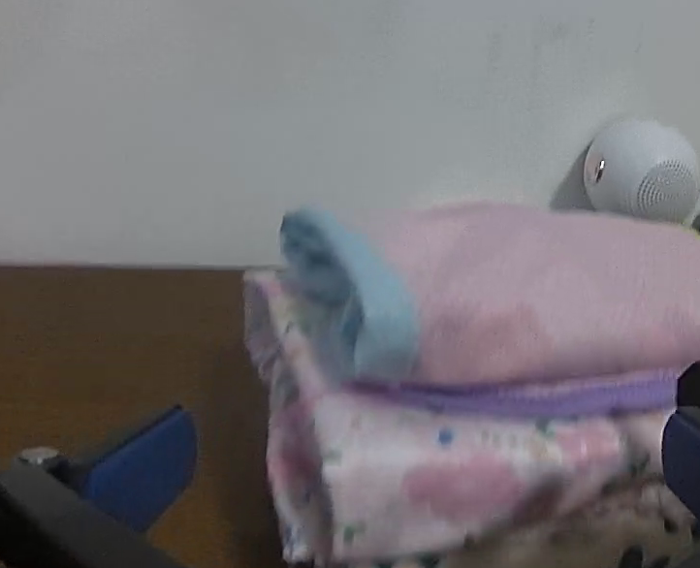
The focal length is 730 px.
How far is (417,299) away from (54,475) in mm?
103

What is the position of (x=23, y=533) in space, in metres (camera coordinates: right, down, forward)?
(-0.044, 0.033, 0.085)

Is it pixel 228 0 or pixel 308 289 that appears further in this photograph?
pixel 228 0

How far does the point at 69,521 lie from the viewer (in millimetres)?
82

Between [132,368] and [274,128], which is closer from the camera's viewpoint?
[132,368]

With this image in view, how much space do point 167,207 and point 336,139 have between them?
4.46 inches

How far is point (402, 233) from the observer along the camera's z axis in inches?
8.20

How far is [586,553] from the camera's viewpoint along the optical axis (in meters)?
0.215

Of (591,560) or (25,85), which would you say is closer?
(591,560)

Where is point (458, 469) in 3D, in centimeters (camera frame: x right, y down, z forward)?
(2.7, 4.7, 17.7)

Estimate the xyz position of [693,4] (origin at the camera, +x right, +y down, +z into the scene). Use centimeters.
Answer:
(24.9, -20.5, 45.7)

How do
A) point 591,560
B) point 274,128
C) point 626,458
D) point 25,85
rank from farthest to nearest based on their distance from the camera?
point 274,128 → point 25,85 → point 591,560 → point 626,458

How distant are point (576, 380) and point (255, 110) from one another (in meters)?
0.283

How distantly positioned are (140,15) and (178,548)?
279 mm

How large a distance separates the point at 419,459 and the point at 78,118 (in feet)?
1.019

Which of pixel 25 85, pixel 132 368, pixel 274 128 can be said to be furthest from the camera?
pixel 274 128

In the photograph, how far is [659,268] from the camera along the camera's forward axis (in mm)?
225

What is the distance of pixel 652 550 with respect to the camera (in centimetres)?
22.2

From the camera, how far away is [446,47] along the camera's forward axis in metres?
0.431

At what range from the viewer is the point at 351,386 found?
0.625 ft

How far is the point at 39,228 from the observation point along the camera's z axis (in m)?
0.414

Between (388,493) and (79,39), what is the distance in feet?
1.038

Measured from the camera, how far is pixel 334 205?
1.515 ft
